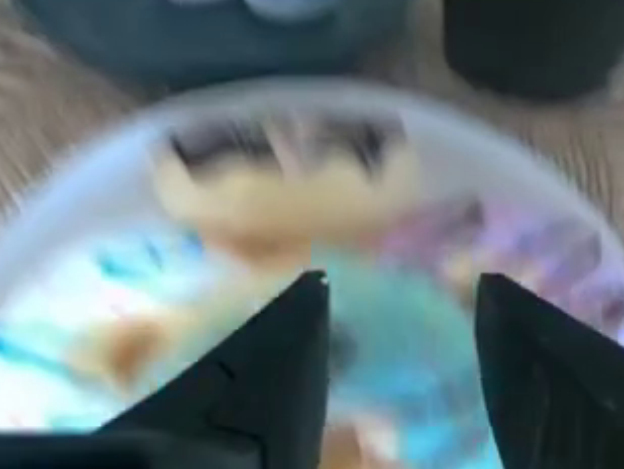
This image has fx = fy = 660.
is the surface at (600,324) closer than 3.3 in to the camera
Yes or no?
No.
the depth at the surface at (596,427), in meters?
Approx. 0.066 m.
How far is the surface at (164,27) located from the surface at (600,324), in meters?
Approx. 0.238 m.
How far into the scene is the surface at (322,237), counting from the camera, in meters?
Approx. 0.179 m.
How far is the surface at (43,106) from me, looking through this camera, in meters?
Approx. 0.287 m.
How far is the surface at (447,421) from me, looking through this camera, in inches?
Approx. 6.3 in.
